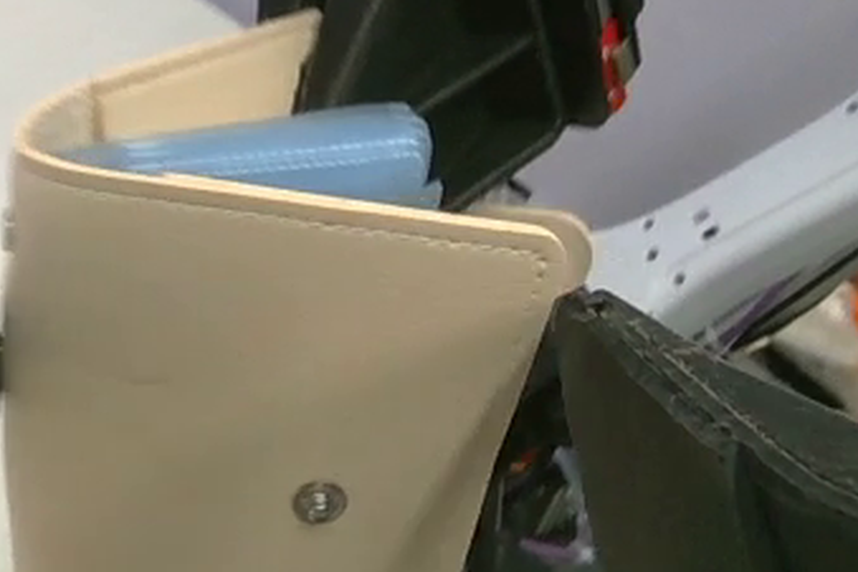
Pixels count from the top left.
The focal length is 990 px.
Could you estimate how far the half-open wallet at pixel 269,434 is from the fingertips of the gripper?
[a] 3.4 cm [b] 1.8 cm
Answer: [b]
